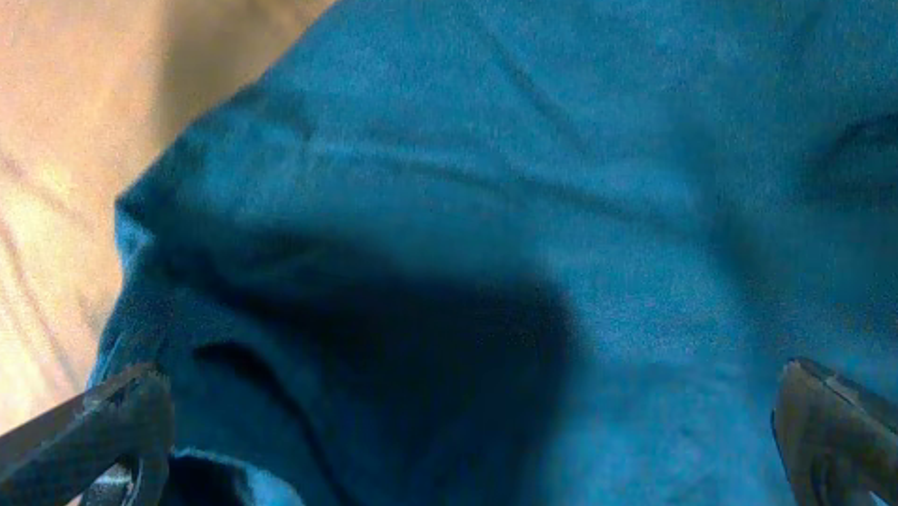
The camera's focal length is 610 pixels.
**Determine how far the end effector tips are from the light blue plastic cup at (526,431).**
No light blue plastic cup in view, so I can't say.

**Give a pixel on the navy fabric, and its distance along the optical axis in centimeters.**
(588,173), 25.4 centimeters

